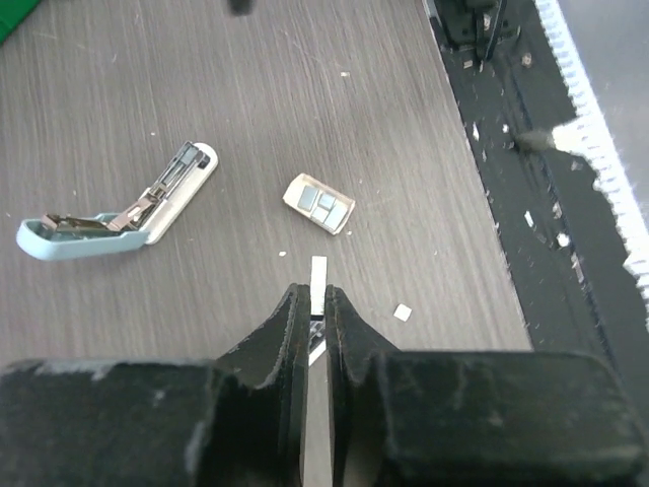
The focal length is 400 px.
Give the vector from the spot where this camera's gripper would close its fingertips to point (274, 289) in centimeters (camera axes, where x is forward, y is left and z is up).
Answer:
(19.9, 4.1, -2.0)

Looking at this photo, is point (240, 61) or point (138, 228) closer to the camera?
point (138, 228)

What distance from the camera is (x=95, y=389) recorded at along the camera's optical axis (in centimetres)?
3.3

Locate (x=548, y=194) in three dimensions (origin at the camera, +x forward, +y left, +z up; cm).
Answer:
(36.0, -20.3, 4.7)

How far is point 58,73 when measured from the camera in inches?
15.59

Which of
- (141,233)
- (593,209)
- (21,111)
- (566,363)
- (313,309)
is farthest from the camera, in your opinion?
(21,111)

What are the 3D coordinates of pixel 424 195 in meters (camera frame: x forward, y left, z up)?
(0.362, -0.090, 0.046)

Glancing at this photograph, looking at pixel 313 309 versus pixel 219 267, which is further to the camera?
pixel 219 267

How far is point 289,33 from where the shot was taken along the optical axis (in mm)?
398

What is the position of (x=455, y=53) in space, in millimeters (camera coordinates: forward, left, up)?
(389, -128, 189)

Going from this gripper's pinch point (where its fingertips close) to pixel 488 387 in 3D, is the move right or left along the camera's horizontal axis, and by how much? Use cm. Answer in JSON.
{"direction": "right", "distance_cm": 1.7}

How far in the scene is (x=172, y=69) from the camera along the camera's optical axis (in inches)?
15.50

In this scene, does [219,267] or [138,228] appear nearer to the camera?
[138,228]

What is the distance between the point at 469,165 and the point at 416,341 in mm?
167

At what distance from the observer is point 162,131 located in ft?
1.249

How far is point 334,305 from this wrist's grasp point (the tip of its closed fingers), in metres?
0.033

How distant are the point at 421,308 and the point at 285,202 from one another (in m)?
0.150

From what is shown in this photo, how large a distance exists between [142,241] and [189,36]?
0.220m

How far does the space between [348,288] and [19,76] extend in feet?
1.281

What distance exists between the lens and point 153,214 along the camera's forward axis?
0.336 metres

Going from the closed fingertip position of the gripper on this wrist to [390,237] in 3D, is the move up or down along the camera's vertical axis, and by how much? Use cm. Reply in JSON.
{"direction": "up", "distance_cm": 2.5}

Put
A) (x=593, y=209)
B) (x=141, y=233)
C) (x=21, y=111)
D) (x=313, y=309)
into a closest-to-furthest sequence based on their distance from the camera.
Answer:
(x=313, y=309) < (x=141, y=233) < (x=593, y=209) < (x=21, y=111)

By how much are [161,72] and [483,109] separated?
1.038 feet

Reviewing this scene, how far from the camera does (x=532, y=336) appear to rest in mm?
335

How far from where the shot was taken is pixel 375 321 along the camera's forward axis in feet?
1.118

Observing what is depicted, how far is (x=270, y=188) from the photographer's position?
0.367 metres

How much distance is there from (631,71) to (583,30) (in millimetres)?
60
